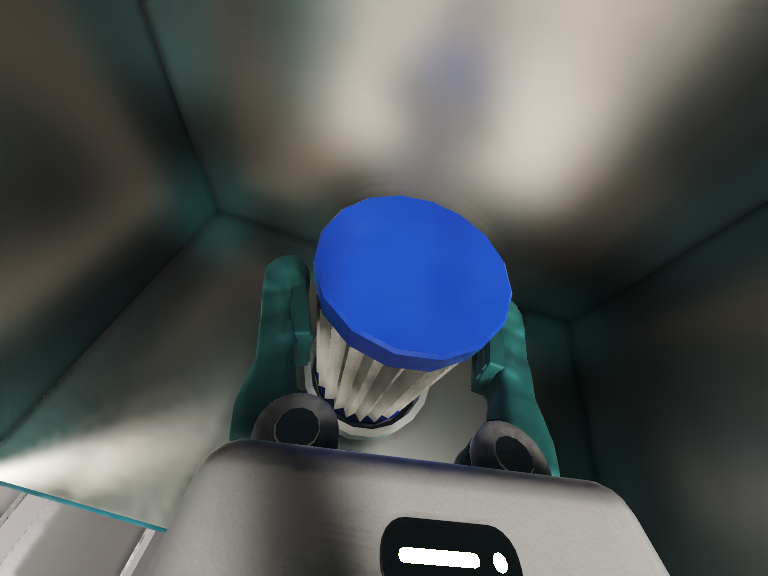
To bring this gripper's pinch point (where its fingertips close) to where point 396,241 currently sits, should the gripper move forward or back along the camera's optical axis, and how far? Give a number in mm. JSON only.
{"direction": "back", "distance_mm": 29}

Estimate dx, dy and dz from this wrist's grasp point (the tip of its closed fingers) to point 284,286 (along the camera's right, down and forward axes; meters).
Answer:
(-0.040, -0.004, -0.025)

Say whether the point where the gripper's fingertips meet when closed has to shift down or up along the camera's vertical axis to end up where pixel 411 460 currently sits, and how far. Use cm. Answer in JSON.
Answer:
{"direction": "down", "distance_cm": 2.6}

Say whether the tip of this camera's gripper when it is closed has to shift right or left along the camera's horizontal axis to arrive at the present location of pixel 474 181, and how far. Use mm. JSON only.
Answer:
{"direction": "right", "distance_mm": 50}

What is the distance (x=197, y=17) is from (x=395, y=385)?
0.198 metres

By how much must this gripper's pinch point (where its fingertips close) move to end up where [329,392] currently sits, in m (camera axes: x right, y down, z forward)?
(-0.035, 0.053, 0.029)

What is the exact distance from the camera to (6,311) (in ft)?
0.410

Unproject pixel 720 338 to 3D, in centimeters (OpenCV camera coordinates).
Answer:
(17.2, 2.6, 14.3)

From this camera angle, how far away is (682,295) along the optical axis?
16.7 cm

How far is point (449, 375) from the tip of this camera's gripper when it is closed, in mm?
110

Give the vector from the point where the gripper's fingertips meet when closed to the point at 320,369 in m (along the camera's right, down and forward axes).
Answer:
(-0.037, 0.038, 0.019)

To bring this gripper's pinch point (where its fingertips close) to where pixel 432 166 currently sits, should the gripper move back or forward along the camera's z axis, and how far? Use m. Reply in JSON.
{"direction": "forward", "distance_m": 0.046}

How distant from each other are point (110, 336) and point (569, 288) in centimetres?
32.0

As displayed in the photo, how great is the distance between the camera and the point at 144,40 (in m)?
0.146

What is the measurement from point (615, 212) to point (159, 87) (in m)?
0.274

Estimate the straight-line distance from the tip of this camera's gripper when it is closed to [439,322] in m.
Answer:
0.045

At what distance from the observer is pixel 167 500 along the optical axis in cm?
13.9

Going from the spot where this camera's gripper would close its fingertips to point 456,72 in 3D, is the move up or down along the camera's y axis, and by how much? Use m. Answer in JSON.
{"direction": "up", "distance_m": 0.104}

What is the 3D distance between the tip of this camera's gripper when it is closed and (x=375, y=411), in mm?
67

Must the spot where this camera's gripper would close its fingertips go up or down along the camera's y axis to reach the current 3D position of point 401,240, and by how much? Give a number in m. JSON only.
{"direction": "up", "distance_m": 0.020}
